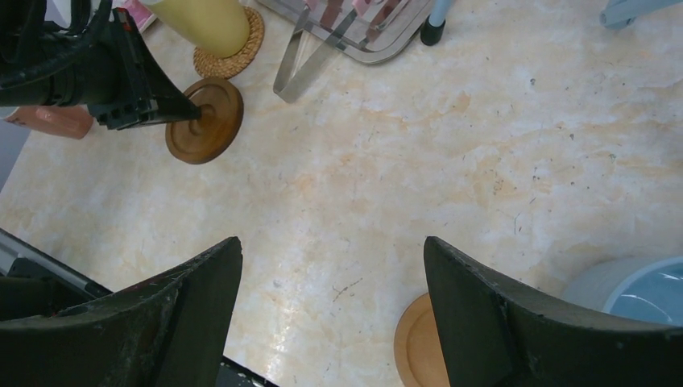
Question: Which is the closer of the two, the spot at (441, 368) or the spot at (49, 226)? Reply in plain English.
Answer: I'd say the spot at (441, 368).

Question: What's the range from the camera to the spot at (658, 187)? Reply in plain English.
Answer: Close to 9.1 inches.

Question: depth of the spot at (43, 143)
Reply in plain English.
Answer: 21.7 inches.

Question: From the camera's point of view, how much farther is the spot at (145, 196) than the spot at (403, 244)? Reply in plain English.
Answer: by 5.4 inches

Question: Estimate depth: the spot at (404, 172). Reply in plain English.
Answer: About 12.0 inches.

